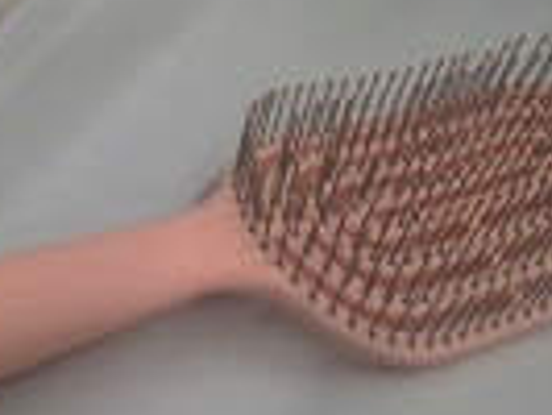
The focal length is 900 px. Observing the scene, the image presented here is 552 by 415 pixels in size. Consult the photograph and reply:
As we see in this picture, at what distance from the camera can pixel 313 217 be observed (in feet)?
0.706

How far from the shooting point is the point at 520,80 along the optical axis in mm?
285

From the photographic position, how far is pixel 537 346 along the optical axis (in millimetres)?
220

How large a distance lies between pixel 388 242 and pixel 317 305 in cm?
2.9

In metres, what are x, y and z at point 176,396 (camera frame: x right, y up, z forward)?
(-0.022, -0.041, 0.191)

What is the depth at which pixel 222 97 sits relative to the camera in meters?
0.260

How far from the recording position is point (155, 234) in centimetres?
18.9

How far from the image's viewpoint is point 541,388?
212mm

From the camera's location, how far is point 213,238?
19.3 centimetres

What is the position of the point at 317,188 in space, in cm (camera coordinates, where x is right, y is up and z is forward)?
(0.9, 0.4, 22.4)

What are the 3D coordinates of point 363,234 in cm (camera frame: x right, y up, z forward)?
(2.0, -0.7, 21.4)

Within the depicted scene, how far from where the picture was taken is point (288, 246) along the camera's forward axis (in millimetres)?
204

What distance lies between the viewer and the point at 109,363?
19.4 centimetres

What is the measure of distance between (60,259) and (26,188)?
50 mm
